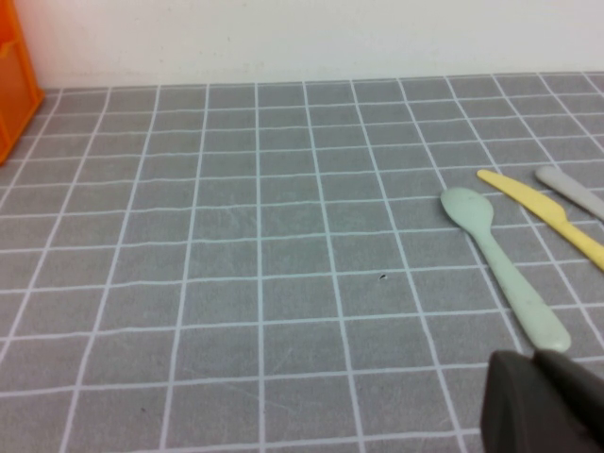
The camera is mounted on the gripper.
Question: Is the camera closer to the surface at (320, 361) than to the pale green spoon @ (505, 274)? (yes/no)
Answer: yes

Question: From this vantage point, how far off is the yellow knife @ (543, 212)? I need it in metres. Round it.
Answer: 0.44m

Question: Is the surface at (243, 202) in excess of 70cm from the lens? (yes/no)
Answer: no

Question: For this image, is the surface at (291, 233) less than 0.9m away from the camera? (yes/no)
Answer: yes

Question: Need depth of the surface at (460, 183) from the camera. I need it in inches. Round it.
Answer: 18in

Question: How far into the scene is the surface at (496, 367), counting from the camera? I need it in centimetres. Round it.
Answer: 11cm

